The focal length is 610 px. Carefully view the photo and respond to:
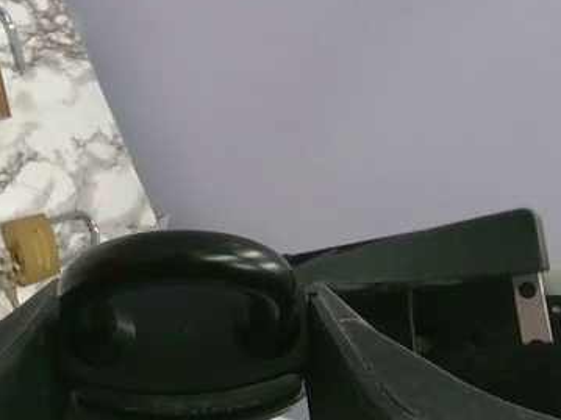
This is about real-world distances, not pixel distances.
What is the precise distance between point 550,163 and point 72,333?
0.631 m

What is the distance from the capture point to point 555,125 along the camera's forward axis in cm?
64.4

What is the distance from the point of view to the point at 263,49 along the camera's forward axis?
26.65 inches

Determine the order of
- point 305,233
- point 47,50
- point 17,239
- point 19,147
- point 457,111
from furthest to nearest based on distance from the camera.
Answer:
point 305,233, point 457,111, point 47,50, point 19,147, point 17,239

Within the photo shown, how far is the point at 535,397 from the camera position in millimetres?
205

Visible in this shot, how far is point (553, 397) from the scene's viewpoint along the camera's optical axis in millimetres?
203

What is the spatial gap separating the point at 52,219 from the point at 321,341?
0.493m

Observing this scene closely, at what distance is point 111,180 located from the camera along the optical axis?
0.667m

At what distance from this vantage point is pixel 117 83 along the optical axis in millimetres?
730

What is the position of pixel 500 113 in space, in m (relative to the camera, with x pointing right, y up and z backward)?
(0.223, 0.099, -0.651)

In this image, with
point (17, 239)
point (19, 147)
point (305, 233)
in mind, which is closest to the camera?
point (17, 239)

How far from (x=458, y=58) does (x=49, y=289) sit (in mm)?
583

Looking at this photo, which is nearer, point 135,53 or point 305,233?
point 135,53

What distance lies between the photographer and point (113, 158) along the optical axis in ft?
2.231

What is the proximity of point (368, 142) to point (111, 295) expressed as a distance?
1.963 feet

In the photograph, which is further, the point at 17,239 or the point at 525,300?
the point at 17,239

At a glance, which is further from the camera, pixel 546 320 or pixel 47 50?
pixel 47 50

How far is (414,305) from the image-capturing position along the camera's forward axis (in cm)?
23.5

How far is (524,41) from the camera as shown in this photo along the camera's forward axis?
0.618 m

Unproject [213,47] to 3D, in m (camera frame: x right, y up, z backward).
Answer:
(-0.077, 0.183, -0.687)

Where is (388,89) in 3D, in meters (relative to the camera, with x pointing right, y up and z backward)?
(0.113, 0.128, -0.666)

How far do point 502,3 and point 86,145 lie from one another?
437 millimetres

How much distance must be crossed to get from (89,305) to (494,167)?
2.030 feet
